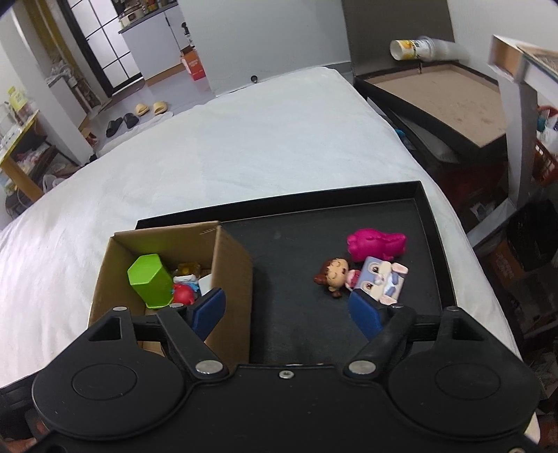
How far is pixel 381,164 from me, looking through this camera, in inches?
13.4 inches
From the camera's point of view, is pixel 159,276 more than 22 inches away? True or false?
False
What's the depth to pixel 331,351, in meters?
0.233 meters
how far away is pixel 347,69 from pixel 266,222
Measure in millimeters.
1438 millimeters
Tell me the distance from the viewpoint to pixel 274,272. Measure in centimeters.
28.9 centimeters
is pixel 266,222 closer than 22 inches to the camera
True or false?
True
